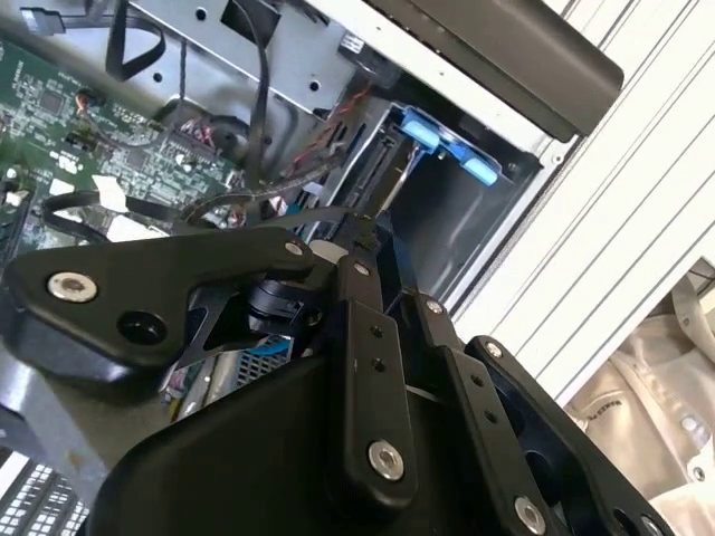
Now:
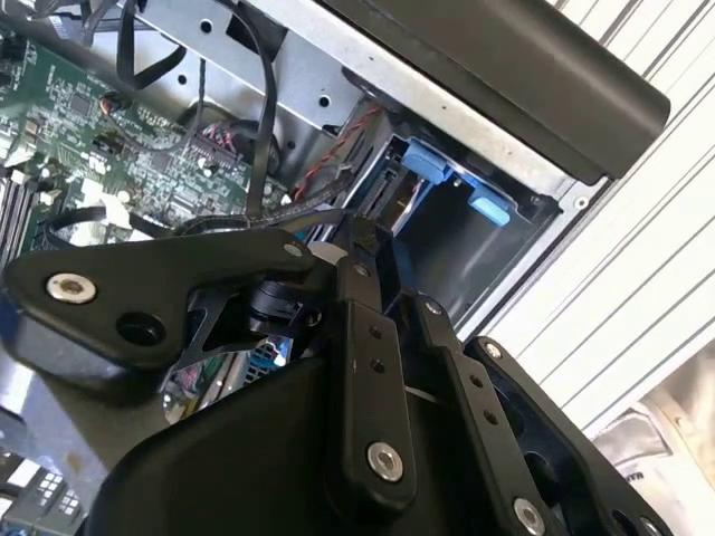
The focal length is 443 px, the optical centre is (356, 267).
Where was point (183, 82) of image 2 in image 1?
[159, 79]
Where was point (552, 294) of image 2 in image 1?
[515, 276]
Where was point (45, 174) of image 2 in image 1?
[10, 175]
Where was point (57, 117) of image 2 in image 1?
[24, 115]
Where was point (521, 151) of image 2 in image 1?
[507, 113]
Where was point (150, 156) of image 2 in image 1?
[125, 154]
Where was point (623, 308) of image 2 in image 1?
[577, 286]
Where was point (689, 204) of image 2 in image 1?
[625, 187]
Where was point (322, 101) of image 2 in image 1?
[312, 85]
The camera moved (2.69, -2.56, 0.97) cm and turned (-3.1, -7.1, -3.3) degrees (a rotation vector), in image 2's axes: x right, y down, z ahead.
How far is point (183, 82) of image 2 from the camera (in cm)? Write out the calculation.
In image 1: (159, 79)
Lens distortion: small
Corrected for the turn = (159, 79) rotated by (3.1, 7.1, 3.3) degrees = (229, 50)
Parallax in x = 229 - 183 = 46 px
Pixels from centre = 229 - 356 = -127 px
Depth = (focal length * move right - pixels from centre * move ahead) / parallax = (443 * 2.69 - (-127) * 0.97) / 46 = (1191.67 - (-123.19)) / 46 = 1314.86 / 46 = 28.6 cm
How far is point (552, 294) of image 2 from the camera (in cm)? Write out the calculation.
In image 1: (515, 276)
Lens distortion: small
Corrected for the turn = (515, 276) rotated by (3.1, 7.1, 3.3) degrees = (580, 263)
Parallax in y = 263 - 294 = -31 px
Pixels from centre = 263 - 267 = -4 px
Depth = (focal length * move down - pixels from centre * move ahead) / parallax = (443 * (-2.56) - (-4) * 0.97) / (-31) = (-1134.08 - (-3.88)) / (-31) = -1130.2 / (-31) = 36.5 cm
